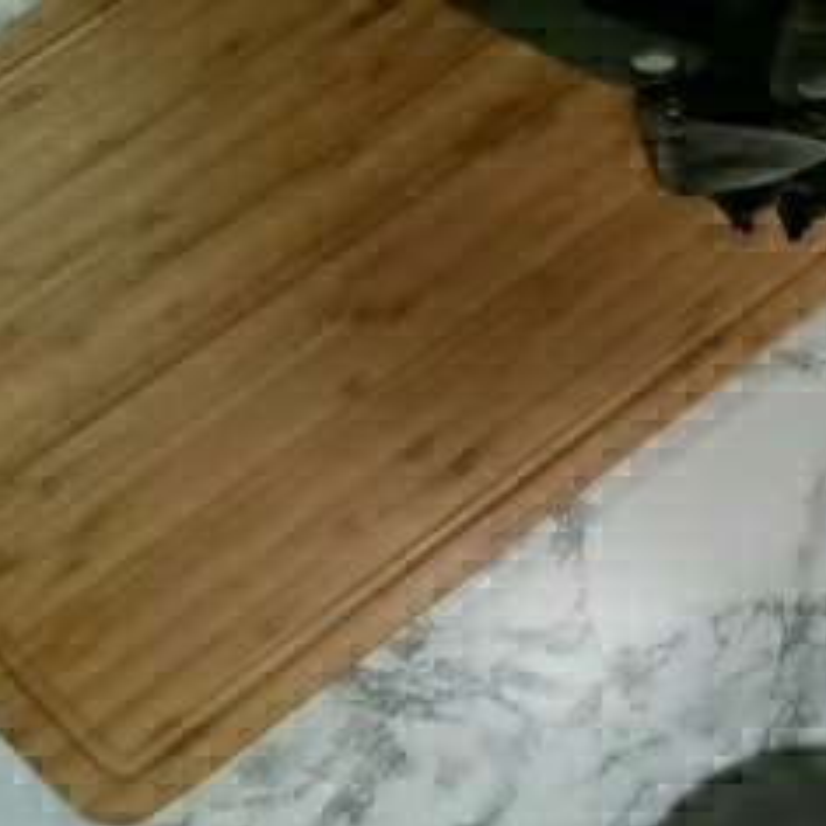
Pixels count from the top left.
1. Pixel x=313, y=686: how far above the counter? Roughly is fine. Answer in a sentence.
Its height is 0cm.
